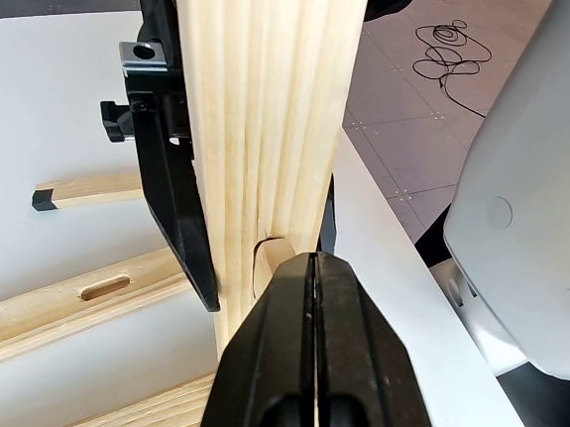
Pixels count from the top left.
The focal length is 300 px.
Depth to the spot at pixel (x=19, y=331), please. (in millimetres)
Approximately 189 millimetres.

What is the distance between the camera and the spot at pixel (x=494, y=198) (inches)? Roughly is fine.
Approximately 7 inches.

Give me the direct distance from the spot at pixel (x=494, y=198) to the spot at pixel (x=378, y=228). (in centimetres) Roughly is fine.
Approximately 12 centimetres.

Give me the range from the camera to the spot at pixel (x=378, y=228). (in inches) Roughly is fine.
Approximately 11 inches.

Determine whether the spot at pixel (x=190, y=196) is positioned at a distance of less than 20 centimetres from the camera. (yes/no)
Yes.

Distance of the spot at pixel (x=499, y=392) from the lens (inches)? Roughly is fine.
Approximately 8 inches.

